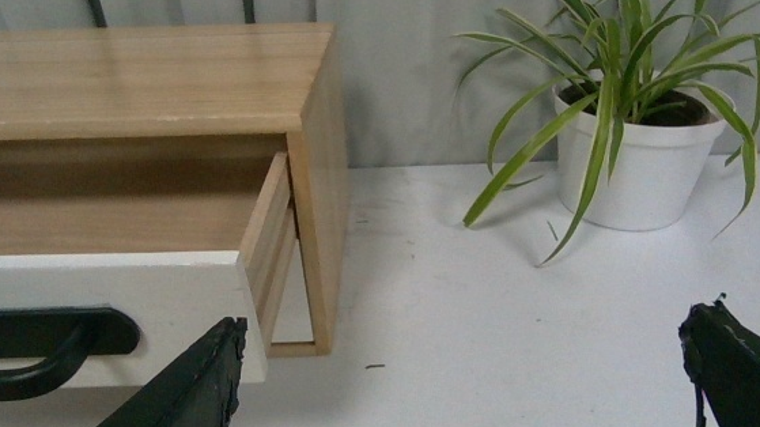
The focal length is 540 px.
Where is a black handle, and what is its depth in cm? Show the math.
Pixel: (65, 336)
Opposite edges: (49, 308), (51, 388)
Size in the image = sqrt((51 - 49)^2 + (388 - 308)^2) = 80 px
Actual size: about 3.4 cm
Distance from the camera = focal length * actual size / size in the image = 540 * 3.4 / 80 = 22.9 cm
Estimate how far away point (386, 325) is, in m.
0.470
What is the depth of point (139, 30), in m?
0.538
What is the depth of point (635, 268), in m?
0.530
